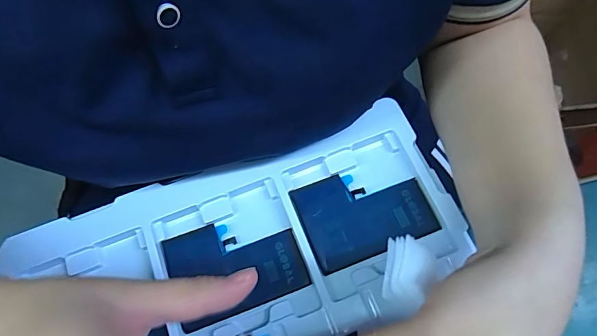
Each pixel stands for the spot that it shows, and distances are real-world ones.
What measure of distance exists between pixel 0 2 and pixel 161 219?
16.7 cm

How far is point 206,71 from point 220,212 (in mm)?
117

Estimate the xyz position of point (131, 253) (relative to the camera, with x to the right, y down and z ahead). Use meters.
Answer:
(-0.121, 0.062, 0.296)

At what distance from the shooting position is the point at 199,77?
226mm

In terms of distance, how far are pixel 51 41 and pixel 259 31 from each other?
0.100 meters

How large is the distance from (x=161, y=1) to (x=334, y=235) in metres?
0.184

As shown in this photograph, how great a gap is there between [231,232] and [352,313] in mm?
101

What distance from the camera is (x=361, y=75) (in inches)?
9.40

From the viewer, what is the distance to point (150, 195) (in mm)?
304

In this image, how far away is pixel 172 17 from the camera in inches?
7.83

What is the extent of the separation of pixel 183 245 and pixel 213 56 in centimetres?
14.4

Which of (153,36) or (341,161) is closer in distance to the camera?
(153,36)

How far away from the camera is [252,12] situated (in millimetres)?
208

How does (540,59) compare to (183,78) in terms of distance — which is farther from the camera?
(540,59)

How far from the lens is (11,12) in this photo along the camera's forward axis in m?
0.182

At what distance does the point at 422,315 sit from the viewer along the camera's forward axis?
0.594 ft

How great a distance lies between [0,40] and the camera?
189 mm

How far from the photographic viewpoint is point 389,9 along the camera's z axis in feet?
0.710

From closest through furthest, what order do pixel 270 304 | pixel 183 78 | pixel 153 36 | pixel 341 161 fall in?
pixel 153 36 → pixel 183 78 → pixel 270 304 → pixel 341 161

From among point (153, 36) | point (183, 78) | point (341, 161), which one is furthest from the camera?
point (341, 161)

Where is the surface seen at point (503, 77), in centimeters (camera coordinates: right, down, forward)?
(13.9, -6.2, 27.7)

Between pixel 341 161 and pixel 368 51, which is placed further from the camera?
pixel 341 161

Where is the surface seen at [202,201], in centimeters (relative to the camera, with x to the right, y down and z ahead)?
(-7.1, 2.4, 30.0)
